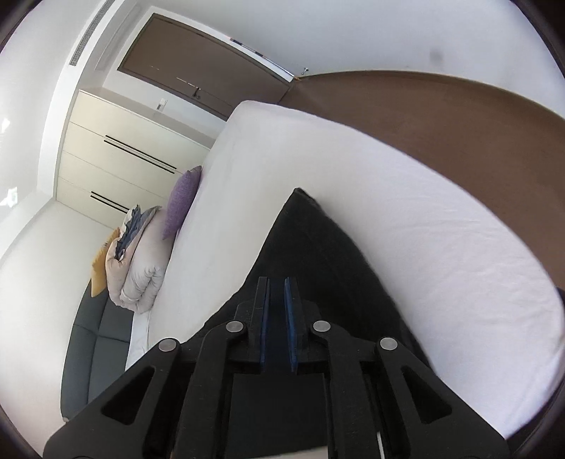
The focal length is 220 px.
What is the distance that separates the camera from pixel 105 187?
6.485 feet

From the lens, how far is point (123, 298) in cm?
100.8

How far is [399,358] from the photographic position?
2.28 inches

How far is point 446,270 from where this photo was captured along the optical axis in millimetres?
78

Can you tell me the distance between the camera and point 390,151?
13.0 cm

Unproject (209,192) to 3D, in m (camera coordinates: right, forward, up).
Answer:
(-0.216, 0.681, 0.113)

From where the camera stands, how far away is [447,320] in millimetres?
68

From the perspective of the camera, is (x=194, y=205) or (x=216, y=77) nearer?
(x=194, y=205)

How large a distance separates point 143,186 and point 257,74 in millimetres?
1875

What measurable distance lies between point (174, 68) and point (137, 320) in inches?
103.58

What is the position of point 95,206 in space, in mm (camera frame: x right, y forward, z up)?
(-2270, 2054, 263)

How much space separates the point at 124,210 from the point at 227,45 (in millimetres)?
2332

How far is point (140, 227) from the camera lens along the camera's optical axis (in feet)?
3.66

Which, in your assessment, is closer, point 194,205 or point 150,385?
point 150,385

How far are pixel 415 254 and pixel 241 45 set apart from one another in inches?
112.12

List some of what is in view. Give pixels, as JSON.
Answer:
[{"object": "black pants", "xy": [310, 246]}, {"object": "dark sofa", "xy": [95, 346]}]

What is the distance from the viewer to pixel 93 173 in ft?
6.01

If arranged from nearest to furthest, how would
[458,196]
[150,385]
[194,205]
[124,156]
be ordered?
1. [150,385]
2. [458,196]
3. [194,205]
4. [124,156]
